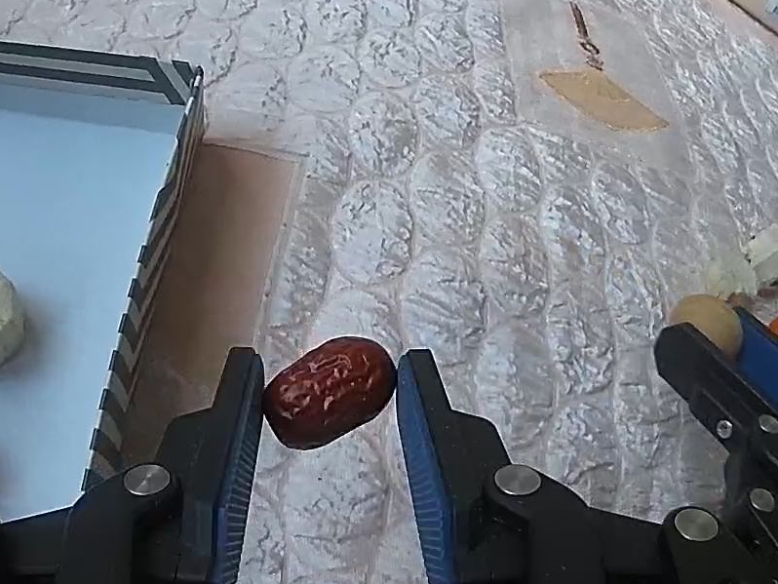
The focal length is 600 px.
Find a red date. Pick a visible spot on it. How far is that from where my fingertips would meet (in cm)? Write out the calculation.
Where the fingertips would meet: pixel (324, 384), depth: about 13.1 cm
Red date: pixel (336, 388), depth: about 11.2 cm
Forward = object depth - fingertip depth = 11.2 - 13.1 = -1.9 cm
Right of the fingertips: about 0.2 cm
Down from the fingertips: about -0.4 cm
Distance = sqrt(forward^2 + right^2 + down^2) = sqrt((-1.9)^2 + 0.2^2 + (-0.4)^2) = 2.0 cm
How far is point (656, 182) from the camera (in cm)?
25.5
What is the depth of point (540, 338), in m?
0.203
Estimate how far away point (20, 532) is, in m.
0.067
